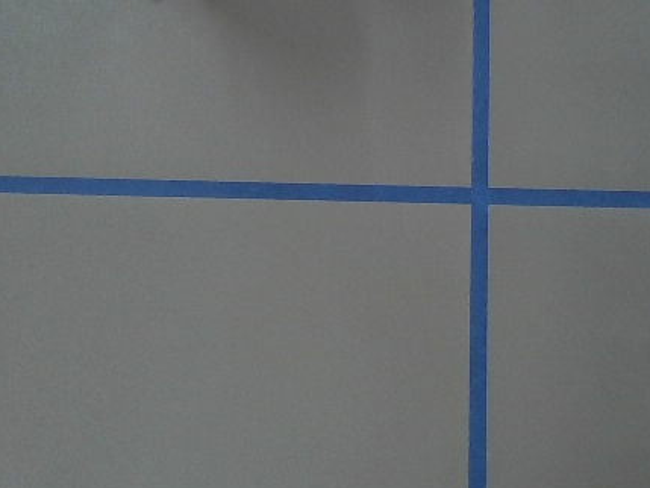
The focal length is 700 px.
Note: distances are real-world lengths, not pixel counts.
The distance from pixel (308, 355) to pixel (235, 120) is 144 millimetres.
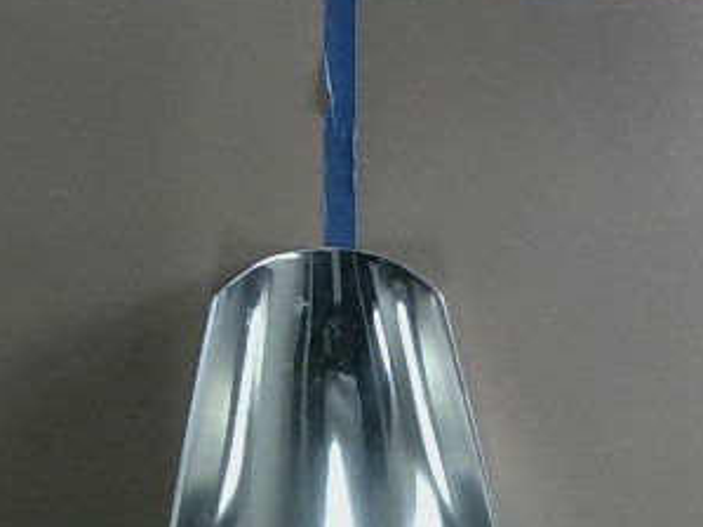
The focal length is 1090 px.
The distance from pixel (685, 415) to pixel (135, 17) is 215 millimetres.
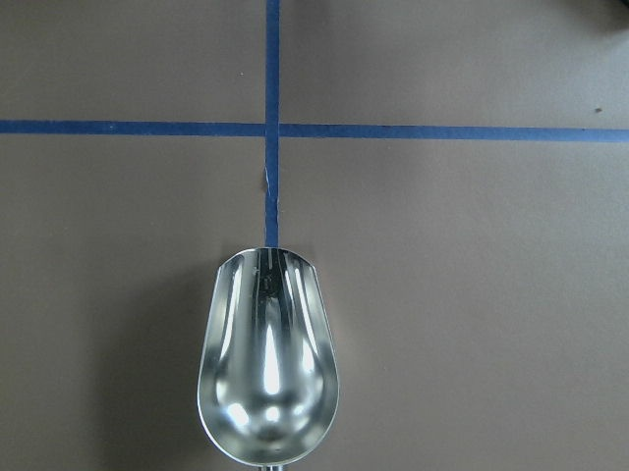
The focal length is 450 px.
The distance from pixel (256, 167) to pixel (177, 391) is 180 millimetres.
